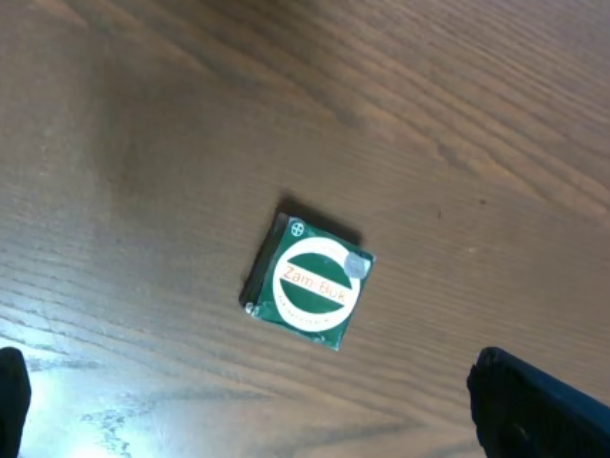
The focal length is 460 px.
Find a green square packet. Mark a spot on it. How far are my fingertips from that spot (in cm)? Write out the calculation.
Where the fingertips would meet: pixel (240, 375), depth ≈ 9.5 cm
Green square packet: pixel (313, 268), depth ≈ 27.0 cm
Forward = object depth - fingertip depth = 27.0 - 9.5 = 17.5 cm
Right of the fingertips ≈ 4.1 cm
Down from the fingertips ≈ -0.1 cm
Straight-line distance = sqrt(forward^2 + right^2 + down^2) = sqrt(17.5^2 + 4.1^2 + (-0.1)^2) = 18.0 cm
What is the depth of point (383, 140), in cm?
31.2
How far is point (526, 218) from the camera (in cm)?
34.9
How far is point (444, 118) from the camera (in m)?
0.326
